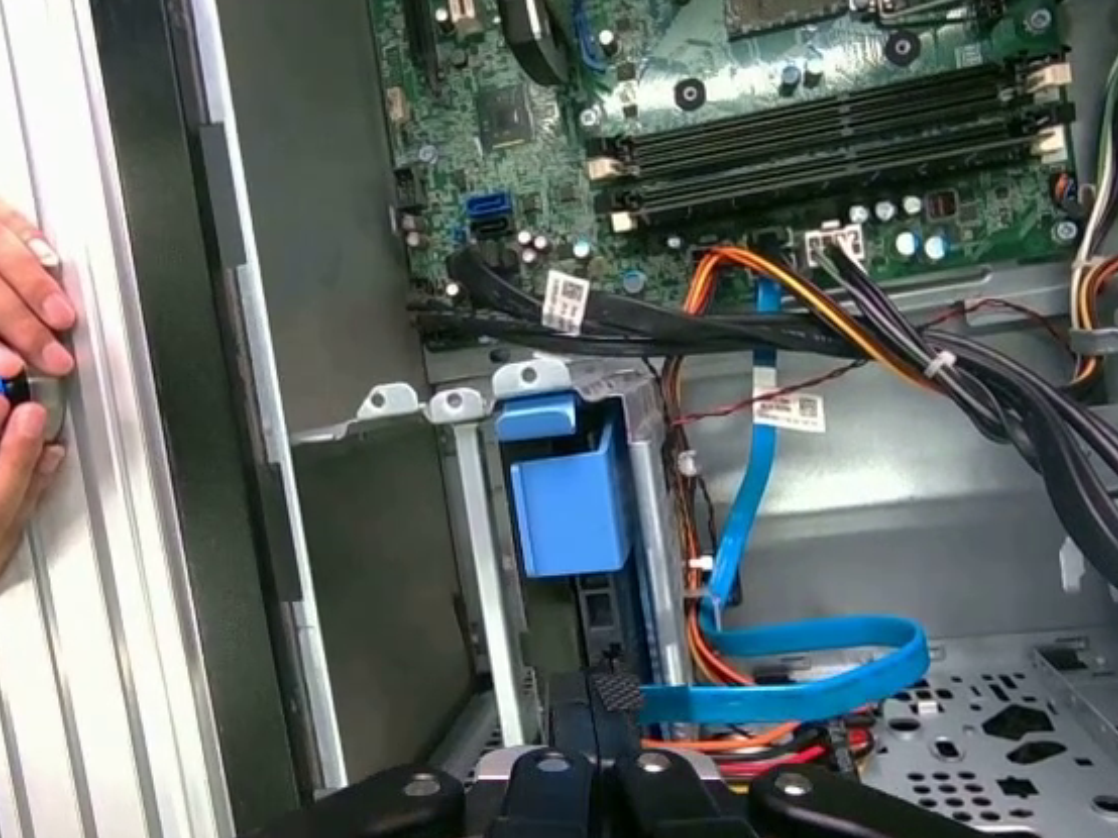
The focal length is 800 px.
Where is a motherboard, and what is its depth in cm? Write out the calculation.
Position in the image: (630, 89)
Edge pixels: (386, 105), (1068, 105)
Size in pixels = 1068 - 386 = 682 px
True size: about 24.2 cm
Depth = focal length * true size / size in pixels = 800 * 24.2 / 682 = 28.4 cm
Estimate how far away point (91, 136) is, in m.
0.380
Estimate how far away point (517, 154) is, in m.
0.314
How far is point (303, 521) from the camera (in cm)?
18.2
